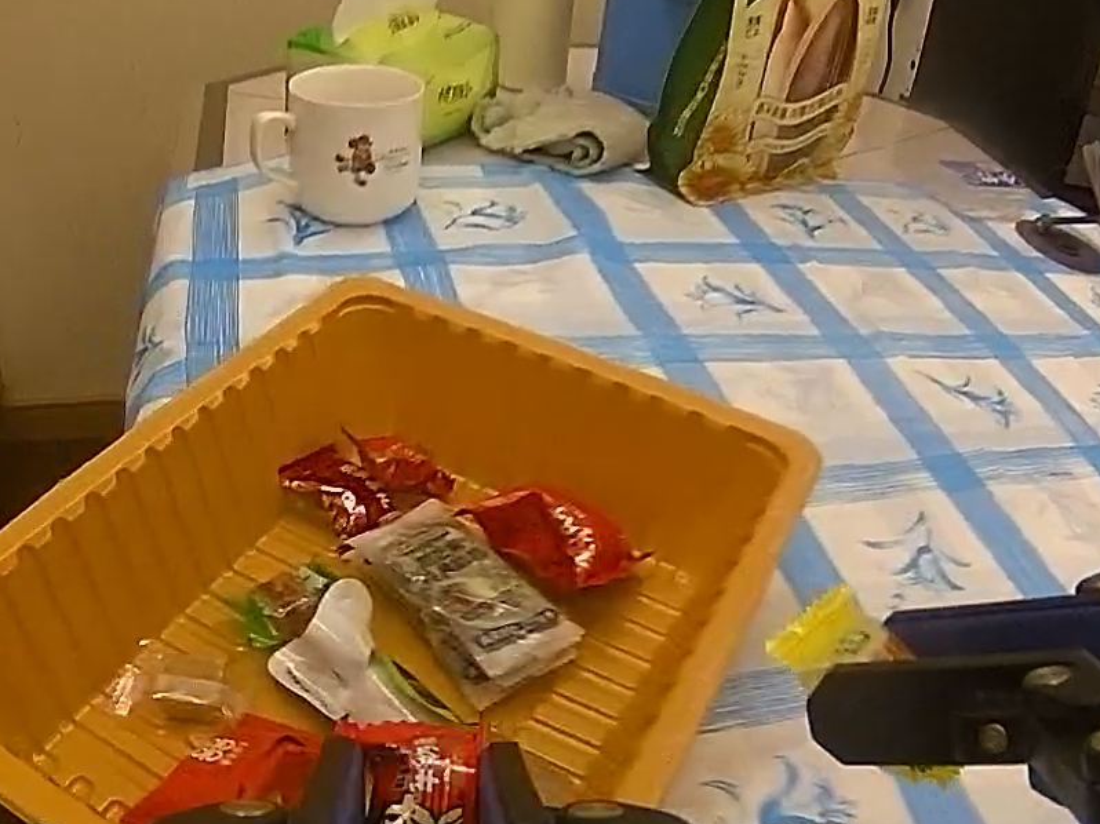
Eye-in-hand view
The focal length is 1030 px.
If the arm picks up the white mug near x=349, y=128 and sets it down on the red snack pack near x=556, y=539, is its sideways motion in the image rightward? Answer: yes
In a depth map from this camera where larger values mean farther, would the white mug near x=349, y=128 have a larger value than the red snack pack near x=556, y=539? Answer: yes
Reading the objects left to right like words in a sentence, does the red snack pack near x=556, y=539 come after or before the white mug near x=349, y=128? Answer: after
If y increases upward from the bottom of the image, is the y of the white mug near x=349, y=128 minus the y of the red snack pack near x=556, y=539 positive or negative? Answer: positive
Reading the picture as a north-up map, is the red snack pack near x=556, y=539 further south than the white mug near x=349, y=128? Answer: yes
